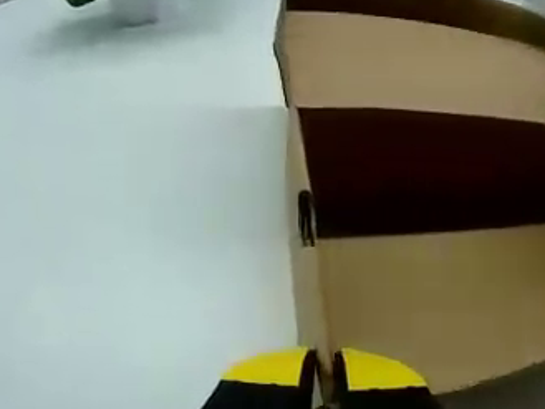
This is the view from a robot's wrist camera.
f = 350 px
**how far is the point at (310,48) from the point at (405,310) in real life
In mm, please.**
Roughly 189 millimeters in a straight line.

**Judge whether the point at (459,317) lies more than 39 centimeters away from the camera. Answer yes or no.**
no

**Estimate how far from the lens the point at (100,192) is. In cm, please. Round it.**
The camera is 27 centimeters from the point at (100,192).

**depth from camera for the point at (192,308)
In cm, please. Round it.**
Looks like 21 centimeters.

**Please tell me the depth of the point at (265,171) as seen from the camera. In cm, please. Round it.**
About 29 centimeters.

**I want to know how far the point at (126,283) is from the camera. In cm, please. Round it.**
Maybe 22 centimeters.

